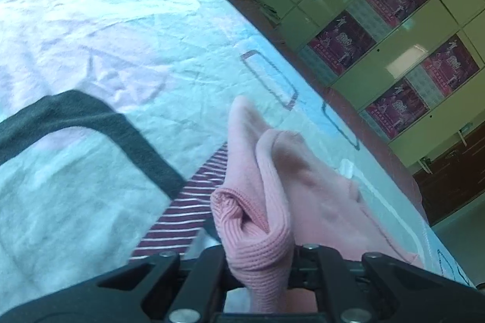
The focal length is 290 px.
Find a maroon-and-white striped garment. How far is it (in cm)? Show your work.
Location: (184, 216)
Endpoints: (174, 199), (203, 223)
Span in the image = √((203 − 174)² + (223 − 199)²) = 38 px
True span ≈ 2.3 cm
Depth = focal length × true span / span in the image = 290 × 2.3 / 38 = 17.6 cm
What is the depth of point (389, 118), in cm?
242.5
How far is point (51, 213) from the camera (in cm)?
10.7
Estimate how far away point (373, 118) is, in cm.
246.4
